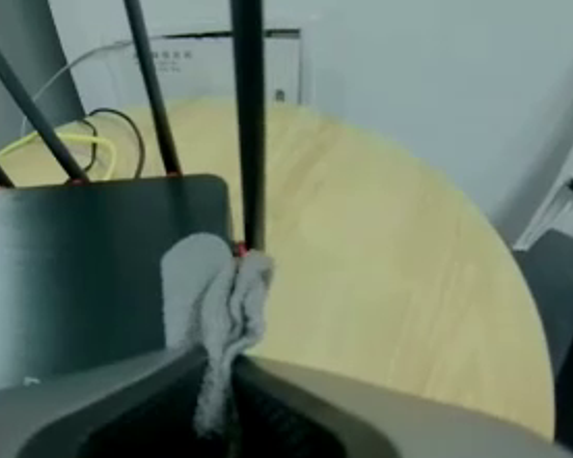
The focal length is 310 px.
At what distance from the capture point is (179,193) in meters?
0.199

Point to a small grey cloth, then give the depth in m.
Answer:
[216, 299], 0.119 m

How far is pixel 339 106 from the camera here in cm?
45.9

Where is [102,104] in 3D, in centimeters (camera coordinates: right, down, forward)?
(-32.9, -22.4, 47.3)

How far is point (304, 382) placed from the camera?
3.71 inches

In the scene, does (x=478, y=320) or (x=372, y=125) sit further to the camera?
(x=372, y=125)

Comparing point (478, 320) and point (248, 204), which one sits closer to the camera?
point (248, 204)

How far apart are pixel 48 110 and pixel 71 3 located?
0.307 m

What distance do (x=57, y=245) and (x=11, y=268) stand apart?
3.3 centimetres

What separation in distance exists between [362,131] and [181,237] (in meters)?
0.259

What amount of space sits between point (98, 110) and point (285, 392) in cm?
44.4

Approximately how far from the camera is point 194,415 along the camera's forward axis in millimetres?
102

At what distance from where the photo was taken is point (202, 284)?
127mm

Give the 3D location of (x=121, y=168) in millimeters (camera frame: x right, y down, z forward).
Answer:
(-169, -60, 287)

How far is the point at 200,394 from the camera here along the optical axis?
10.3cm

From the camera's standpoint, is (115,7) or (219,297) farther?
(115,7)

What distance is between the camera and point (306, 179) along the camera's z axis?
0.944 feet

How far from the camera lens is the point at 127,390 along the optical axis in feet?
0.235
